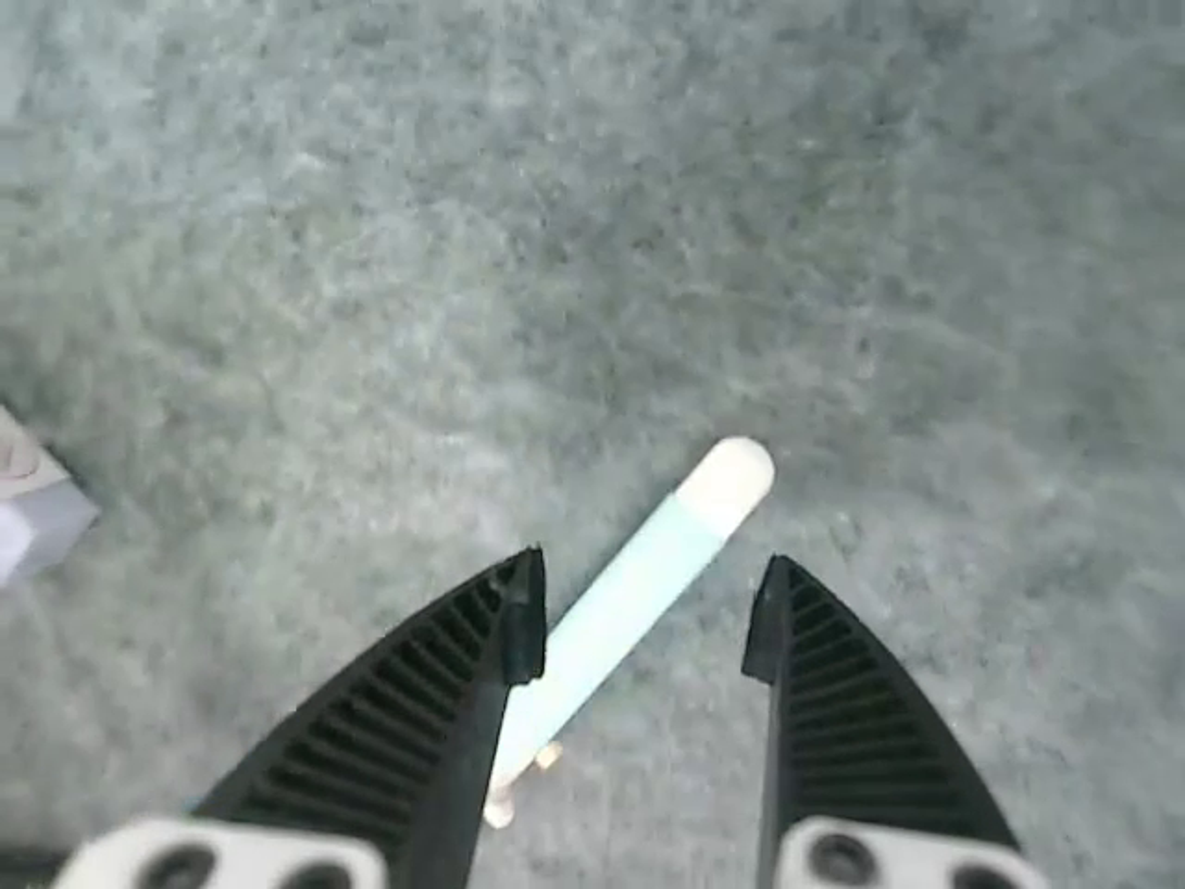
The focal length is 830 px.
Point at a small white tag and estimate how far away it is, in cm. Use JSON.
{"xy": [34, 510], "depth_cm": 15.5}
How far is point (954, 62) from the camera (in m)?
0.126
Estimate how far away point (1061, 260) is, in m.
0.128
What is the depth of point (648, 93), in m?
0.134
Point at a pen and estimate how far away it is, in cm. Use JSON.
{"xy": [639, 580], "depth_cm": 14.0}
